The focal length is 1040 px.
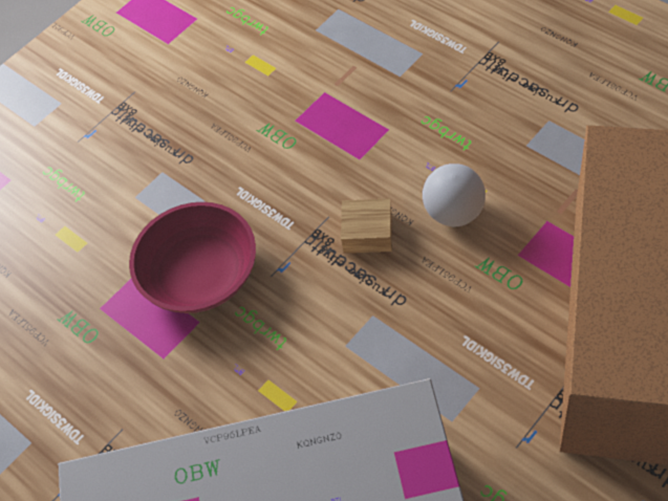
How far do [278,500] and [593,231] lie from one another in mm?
223

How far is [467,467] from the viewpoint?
58.3cm

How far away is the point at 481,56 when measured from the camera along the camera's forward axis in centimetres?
74.8

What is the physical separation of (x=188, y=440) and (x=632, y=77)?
0.404 meters

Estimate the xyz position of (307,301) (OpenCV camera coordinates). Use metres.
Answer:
(-0.016, 0.032, 0.654)

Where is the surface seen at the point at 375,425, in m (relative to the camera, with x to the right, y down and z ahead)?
(0.021, 0.087, 0.521)

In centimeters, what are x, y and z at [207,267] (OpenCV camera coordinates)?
(-8.2, 1.1, 67.1)

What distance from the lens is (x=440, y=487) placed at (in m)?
0.500

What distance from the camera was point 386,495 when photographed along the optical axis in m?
0.501

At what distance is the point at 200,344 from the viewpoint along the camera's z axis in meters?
0.646

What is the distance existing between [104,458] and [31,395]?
5.20 inches

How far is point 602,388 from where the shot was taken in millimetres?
518

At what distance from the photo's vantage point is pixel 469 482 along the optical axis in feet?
1.897

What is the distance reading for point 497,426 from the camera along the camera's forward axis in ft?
1.950

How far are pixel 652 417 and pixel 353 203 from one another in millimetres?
237

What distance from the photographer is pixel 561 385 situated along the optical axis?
1.979ft
